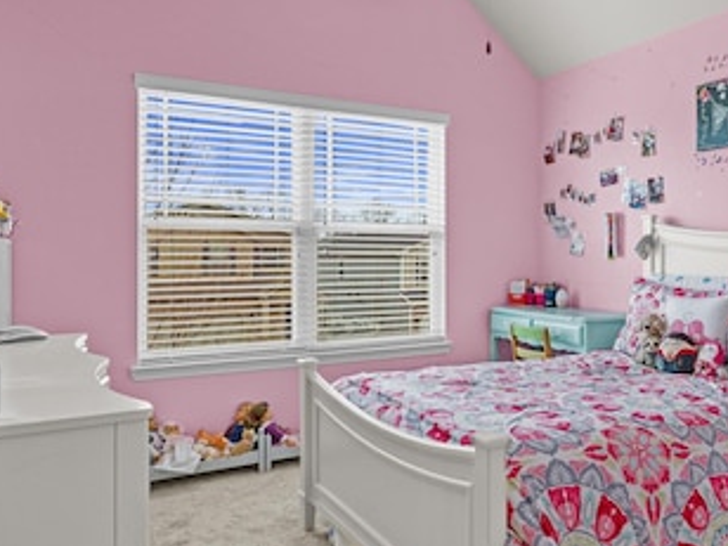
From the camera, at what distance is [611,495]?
1.87 m

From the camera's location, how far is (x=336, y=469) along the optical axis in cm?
272

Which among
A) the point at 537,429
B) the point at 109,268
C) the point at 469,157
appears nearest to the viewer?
the point at 537,429

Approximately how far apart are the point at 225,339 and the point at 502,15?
2707mm

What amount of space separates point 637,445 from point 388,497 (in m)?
0.81

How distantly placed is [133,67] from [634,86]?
2.78 m

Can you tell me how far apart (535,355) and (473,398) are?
182cm

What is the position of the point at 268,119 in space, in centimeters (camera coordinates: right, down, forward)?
(-51, -88, 410)

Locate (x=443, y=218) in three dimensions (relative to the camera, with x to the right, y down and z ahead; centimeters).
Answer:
(54, -36, 455)

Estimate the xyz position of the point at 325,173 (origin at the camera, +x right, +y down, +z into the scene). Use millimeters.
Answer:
(-202, -596, 4254)

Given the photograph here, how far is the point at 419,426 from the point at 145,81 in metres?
2.49

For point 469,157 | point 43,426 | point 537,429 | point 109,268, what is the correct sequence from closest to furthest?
1. point 43,426
2. point 537,429
3. point 109,268
4. point 469,157

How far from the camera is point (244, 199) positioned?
410cm

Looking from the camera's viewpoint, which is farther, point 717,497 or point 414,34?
point 414,34

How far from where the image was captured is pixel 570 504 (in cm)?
182

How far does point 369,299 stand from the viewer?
4.42m

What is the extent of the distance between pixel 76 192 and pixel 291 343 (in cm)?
136

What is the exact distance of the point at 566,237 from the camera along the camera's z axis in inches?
180

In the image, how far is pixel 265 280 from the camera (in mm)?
4169

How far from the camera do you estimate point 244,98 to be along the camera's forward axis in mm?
3978

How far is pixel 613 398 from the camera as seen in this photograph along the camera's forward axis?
2334 millimetres

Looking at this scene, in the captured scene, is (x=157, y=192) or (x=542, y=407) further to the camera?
(x=157, y=192)

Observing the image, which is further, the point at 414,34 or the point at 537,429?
the point at 414,34
